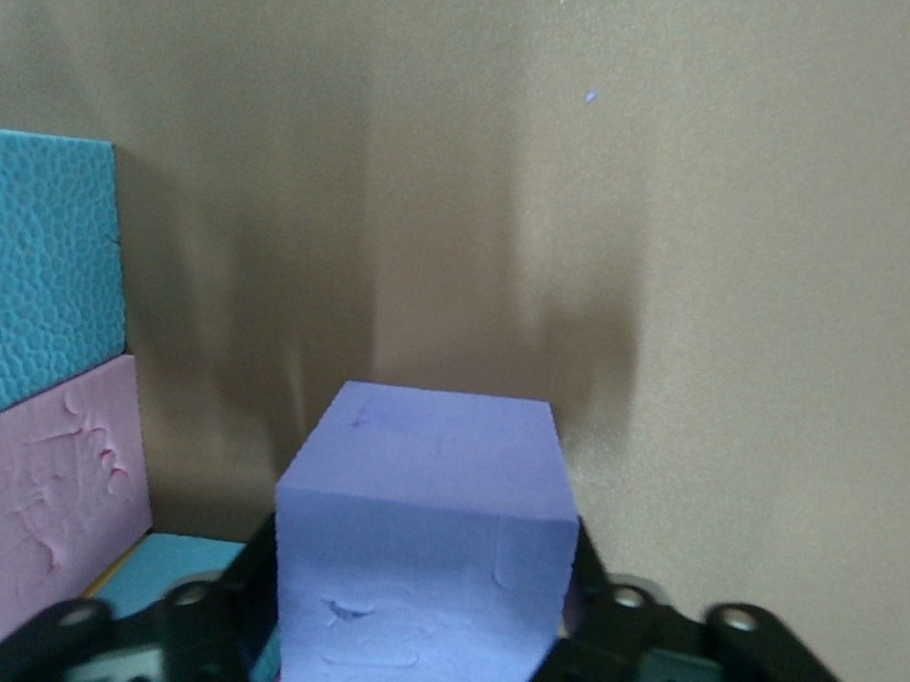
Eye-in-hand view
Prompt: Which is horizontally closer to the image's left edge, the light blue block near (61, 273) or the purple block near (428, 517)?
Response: the light blue block

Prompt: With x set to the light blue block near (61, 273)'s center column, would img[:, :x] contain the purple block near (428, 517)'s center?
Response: no

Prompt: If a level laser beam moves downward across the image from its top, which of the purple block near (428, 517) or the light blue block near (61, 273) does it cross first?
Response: the light blue block

